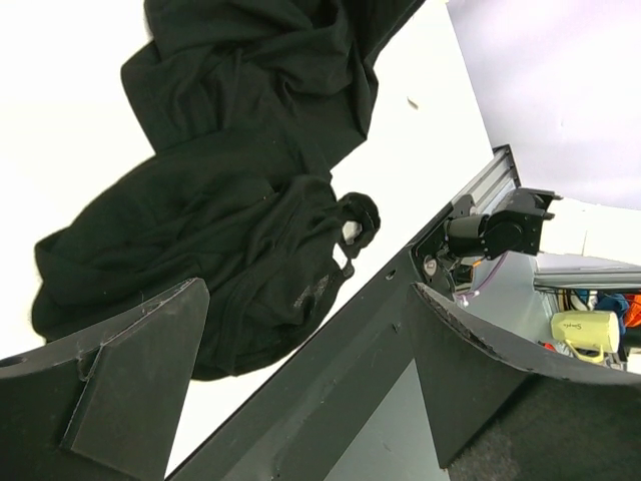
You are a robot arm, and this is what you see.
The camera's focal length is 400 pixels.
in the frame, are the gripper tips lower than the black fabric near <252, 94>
yes
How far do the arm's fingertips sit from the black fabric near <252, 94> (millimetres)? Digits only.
279
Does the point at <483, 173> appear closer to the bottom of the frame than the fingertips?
no
